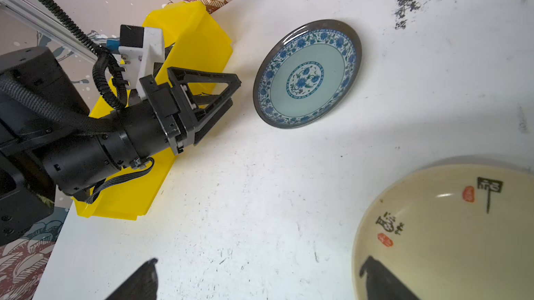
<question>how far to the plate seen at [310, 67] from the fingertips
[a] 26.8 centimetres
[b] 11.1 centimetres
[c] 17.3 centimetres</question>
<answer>[a] 26.8 centimetres</answer>
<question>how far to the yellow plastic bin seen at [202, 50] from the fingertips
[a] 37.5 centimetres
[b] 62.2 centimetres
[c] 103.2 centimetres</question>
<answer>[a] 37.5 centimetres</answer>
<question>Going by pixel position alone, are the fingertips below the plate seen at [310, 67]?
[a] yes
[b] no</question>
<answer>[a] yes</answer>
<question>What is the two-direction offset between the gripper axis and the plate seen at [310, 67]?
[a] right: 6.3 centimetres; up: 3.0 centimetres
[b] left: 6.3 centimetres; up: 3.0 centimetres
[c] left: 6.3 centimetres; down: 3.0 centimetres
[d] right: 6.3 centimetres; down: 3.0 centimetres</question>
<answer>[a] right: 6.3 centimetres; up: 3.0 centimetres</answer>
